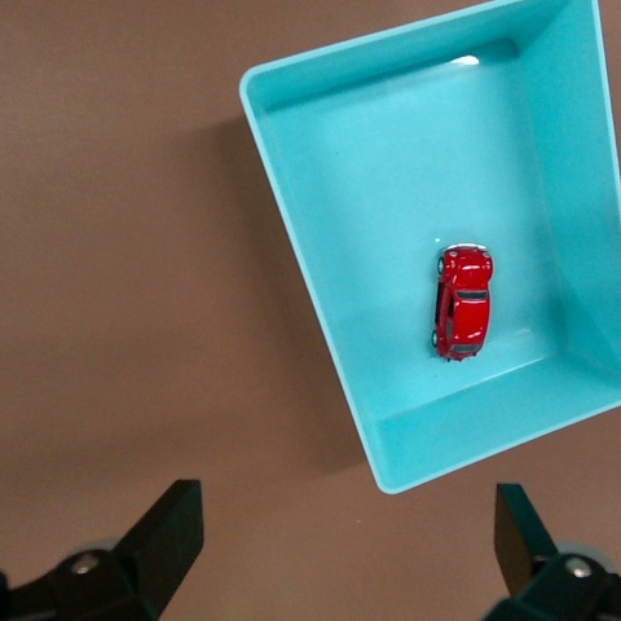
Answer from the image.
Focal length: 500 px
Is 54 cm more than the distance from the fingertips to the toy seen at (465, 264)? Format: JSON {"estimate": true}
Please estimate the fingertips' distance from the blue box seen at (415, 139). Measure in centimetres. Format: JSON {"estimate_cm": 33.4}
